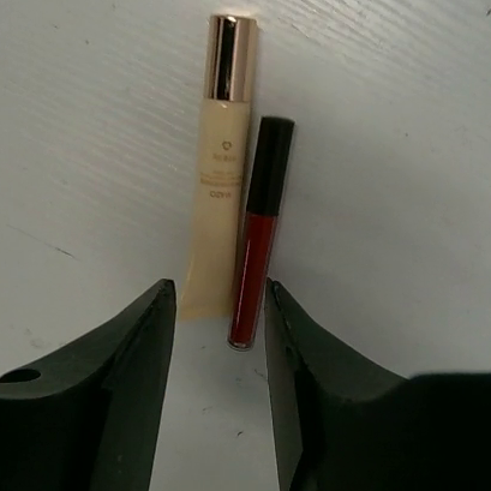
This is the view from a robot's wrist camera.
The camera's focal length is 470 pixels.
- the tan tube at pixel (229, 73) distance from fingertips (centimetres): 7.9
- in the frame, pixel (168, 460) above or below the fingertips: below
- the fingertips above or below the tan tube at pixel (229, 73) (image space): below
